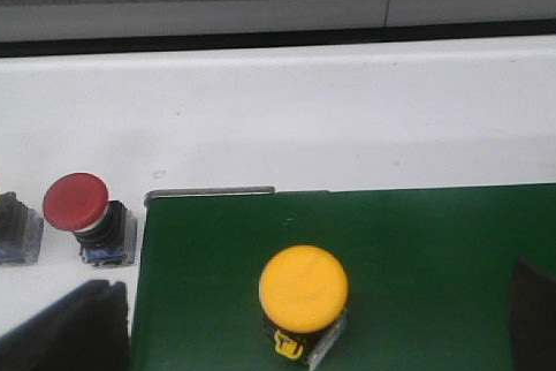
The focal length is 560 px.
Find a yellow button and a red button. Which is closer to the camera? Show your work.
Yellow button: at (304, 285), depth ≈ 26.1 cm
Red button: at (76, 201), depth ≈ 33.7 cm
Compare the depths: 26.1 < 33.7
Closer to the camera: yellow button
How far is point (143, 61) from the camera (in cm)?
47.6
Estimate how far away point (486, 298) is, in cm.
31.1
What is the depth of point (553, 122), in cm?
44.0
